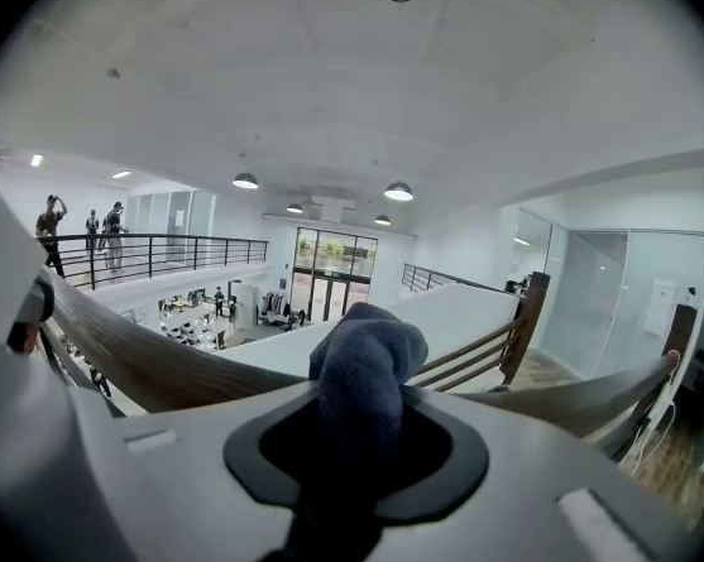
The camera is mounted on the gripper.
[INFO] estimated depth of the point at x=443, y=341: 5 feet
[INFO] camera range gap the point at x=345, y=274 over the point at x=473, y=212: 16 feet
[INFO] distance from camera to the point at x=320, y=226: 25 feet
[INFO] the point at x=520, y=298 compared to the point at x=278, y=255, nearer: the point at x=520, y=298
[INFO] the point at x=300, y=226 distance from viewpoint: 25 feet
